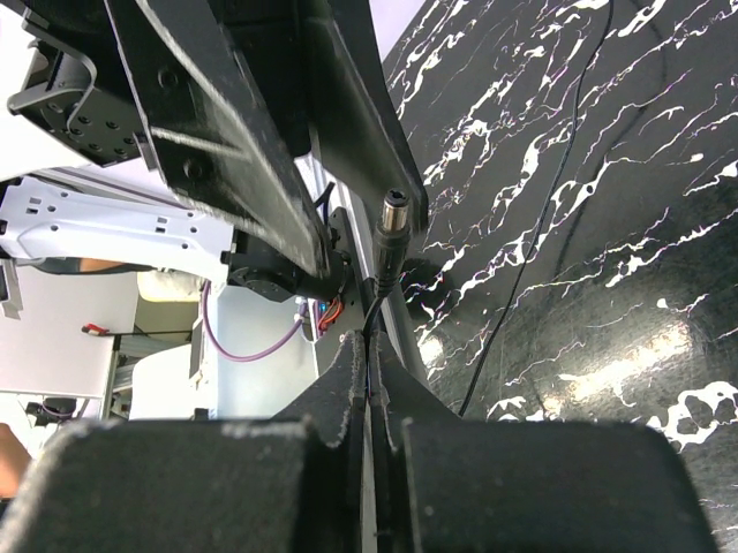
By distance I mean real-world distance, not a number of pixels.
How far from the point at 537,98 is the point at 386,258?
0.334 metres

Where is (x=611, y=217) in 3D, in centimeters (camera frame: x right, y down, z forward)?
(16.1, -4.3, 30.3)

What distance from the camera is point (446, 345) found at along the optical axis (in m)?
0.397

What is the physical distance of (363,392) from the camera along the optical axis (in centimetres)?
9.3

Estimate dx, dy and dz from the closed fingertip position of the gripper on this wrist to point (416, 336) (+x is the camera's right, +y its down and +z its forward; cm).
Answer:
(4.3, 3.4, 28.1)

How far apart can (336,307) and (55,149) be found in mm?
326

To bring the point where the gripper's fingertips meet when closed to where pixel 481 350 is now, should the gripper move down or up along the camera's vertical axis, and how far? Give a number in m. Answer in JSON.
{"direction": "down", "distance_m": 0.037}

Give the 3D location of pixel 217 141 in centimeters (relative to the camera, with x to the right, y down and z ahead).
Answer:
(-4.7, -4.3, 13.6)

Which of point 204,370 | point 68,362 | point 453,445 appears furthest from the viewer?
point 68,362

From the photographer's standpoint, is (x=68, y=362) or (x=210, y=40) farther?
(x=68, y=362)

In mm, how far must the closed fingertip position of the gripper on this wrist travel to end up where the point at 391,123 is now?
68

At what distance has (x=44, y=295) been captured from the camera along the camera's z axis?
208.5cm

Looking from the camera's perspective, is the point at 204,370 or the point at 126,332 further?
the point at 126,332

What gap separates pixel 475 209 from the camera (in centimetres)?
40.7

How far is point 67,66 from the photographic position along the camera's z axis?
0.232 metres

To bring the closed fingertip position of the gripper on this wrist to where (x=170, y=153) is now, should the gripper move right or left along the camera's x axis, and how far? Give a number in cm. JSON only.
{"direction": "left", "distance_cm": 6.7}

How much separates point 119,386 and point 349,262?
205.9 centimetres

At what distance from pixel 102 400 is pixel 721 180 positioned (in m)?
2.403

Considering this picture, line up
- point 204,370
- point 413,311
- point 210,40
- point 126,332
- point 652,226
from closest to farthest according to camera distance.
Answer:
1. point 210,40
2. point 652,226
3. point 413,311
4. point 204,370
5. point 126,332

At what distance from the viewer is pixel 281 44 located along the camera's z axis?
15.9 cm

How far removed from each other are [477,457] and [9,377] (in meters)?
2.466

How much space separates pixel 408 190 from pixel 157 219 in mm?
374

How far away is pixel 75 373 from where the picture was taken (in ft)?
6.722

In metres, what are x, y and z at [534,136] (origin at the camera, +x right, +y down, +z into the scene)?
(0.133, -0.120, 0.372)

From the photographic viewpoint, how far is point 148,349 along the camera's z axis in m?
2.274

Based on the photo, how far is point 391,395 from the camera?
0.090 meters

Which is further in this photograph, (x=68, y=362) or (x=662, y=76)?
(x=68, y=362)
